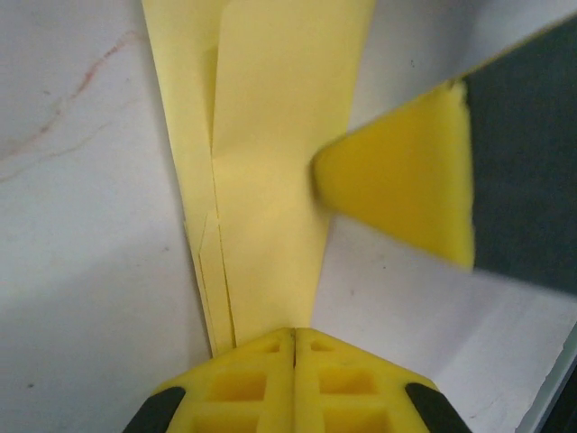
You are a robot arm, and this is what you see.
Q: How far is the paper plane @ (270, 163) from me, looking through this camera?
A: ~3.3 inches
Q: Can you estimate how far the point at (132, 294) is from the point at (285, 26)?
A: ~2.7 inches
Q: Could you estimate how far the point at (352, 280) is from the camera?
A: ~4.2 inches
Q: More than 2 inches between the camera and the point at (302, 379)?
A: yes
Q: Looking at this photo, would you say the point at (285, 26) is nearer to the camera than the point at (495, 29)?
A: yes
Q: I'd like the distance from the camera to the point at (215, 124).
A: ~3.0 inches
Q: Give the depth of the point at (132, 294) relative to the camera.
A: ~2.8 inches
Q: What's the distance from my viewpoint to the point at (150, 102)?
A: ~2.7 inches
